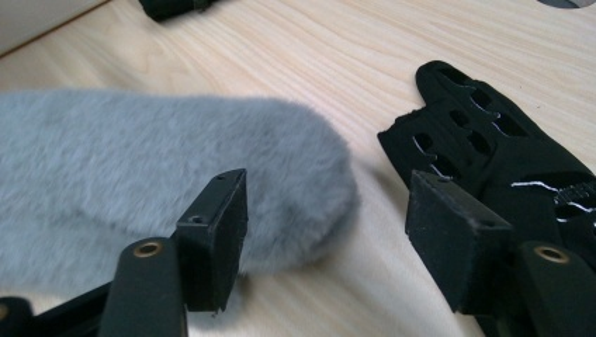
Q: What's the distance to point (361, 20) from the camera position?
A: 25.4 centimeters
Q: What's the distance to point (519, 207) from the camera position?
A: 14.9 centimeters
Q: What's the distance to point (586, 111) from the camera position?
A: 18.9 centimeters
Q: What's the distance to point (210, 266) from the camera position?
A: 6.6 centimeters
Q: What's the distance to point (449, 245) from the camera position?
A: 7.9 centimeters
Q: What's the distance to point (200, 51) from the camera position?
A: 25.6 centimeters
